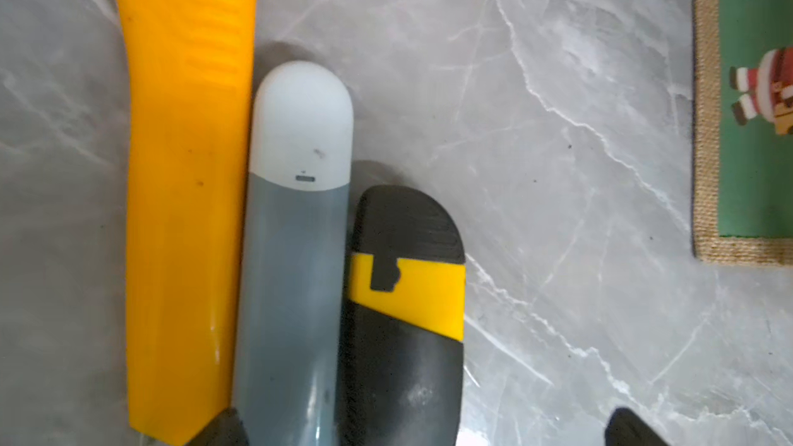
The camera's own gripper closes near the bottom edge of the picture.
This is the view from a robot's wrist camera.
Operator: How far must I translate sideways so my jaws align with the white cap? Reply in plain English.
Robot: 1.3 in left or so.
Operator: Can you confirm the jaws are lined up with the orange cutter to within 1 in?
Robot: No.
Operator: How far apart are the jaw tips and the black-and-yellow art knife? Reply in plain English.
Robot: approx 1.2 in
